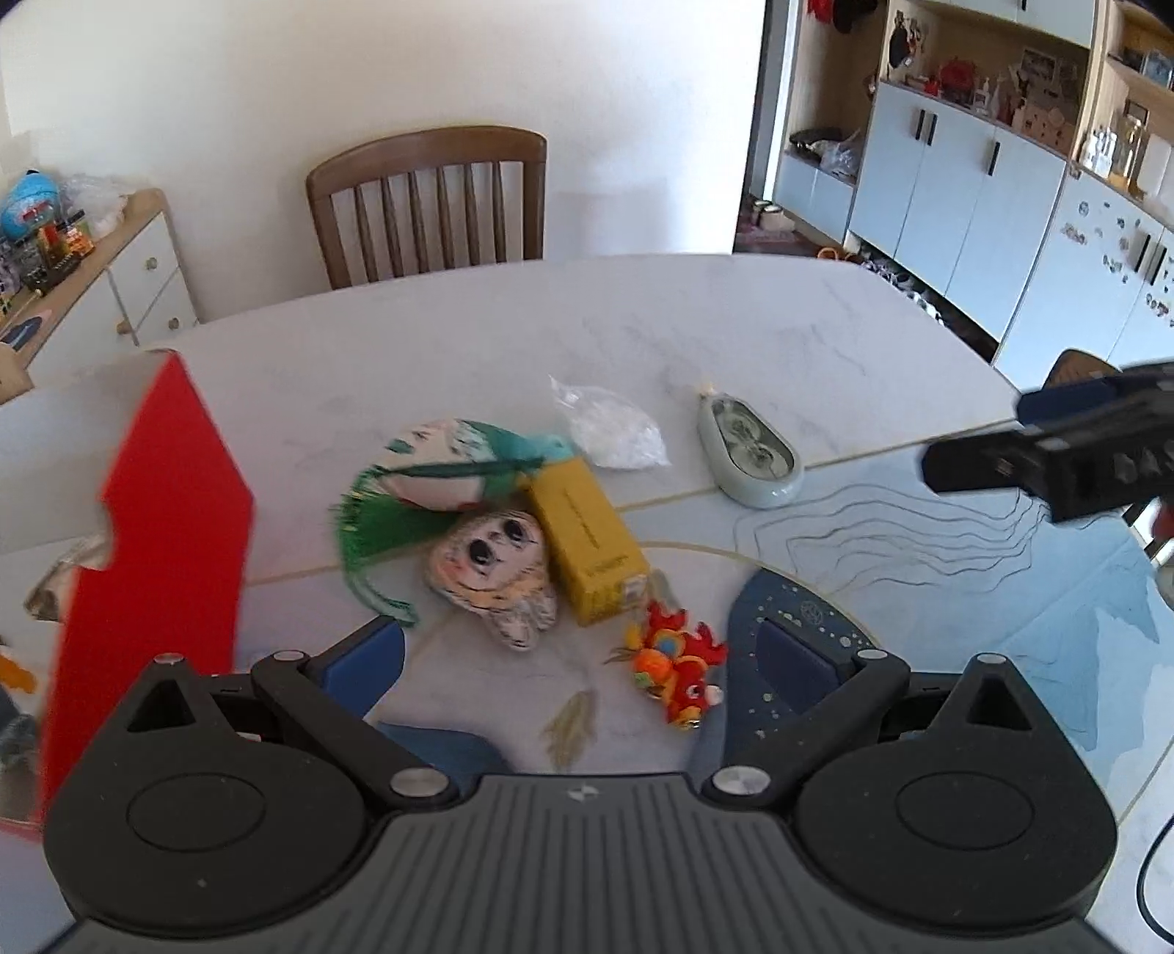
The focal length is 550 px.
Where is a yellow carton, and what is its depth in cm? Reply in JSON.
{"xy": [588, 536], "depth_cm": 23.2}
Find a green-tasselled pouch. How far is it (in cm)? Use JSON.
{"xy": [441, 478], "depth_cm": 22.2}
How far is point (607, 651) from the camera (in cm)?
23.0
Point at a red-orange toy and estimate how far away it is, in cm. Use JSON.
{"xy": [672, 665], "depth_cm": 21.2}
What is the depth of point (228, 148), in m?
0.739
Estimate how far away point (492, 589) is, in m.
0.214
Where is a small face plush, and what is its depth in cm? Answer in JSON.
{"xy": [492, 573], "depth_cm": 21.5}
